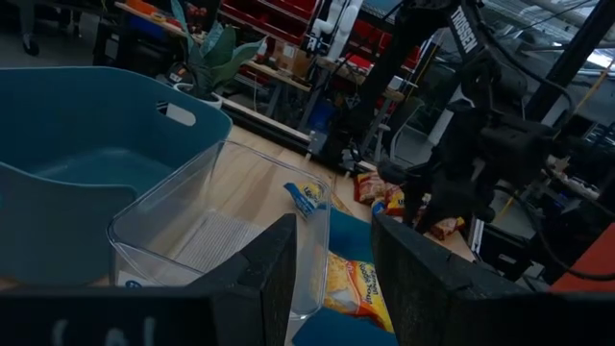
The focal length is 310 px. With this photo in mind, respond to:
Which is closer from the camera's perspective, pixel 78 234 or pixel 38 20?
pixel 78 234

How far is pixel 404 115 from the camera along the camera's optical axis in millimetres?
3397

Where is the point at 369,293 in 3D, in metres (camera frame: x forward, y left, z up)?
(0.313, -0.060, -0.118)

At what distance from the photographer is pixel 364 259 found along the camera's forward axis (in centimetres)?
42.9

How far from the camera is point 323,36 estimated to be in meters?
2.780

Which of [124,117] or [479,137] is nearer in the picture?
[479,137]

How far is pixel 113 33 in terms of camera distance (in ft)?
8.915

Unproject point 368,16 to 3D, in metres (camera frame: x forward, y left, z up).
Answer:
(2.674, -0.508, 1.377)

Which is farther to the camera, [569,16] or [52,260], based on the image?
[569,16]

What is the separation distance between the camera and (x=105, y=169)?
0.408 meters

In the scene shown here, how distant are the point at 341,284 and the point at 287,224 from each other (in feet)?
0.775

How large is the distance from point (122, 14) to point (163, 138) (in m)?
3.211

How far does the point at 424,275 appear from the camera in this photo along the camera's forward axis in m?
0.067

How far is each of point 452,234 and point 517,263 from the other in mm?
245

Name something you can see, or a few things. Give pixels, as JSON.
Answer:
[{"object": "clear bin", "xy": [221, 239]}]

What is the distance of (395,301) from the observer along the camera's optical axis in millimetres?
84

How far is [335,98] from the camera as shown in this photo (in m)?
2.906

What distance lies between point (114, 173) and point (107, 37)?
3029 mm
